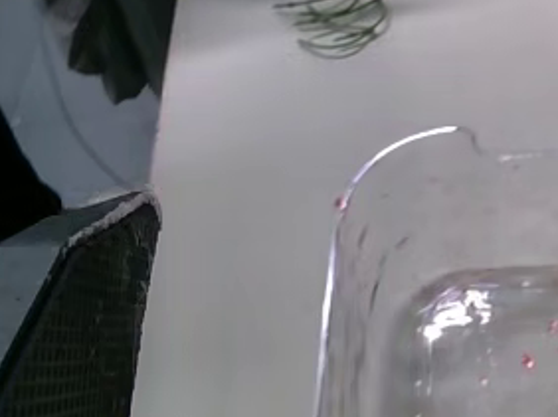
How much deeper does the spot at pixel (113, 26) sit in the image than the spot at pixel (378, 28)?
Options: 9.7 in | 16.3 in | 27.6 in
27.6 in
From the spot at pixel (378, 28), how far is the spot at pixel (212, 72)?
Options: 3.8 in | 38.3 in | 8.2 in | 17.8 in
3.8 in
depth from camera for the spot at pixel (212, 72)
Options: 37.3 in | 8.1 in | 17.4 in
17.4 in
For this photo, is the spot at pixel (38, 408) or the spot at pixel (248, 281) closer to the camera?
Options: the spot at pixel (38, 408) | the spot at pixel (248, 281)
the spot at pixel (38, 408)
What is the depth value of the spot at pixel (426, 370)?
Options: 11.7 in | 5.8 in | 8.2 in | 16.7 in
11.7 in
